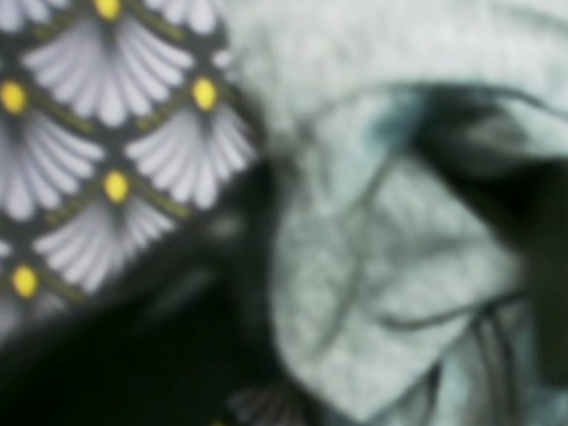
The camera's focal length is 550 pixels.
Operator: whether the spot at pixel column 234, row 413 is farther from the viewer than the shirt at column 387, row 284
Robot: yep
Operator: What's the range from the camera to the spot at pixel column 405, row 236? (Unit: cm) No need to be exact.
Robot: 10 cm
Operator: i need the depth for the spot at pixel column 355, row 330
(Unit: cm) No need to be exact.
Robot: 10 cm
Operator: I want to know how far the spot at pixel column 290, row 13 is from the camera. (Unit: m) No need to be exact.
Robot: 0.10 m
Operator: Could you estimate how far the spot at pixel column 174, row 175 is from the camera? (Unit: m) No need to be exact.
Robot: 0.13 m
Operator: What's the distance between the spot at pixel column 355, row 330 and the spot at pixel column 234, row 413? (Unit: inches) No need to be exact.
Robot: 2 in
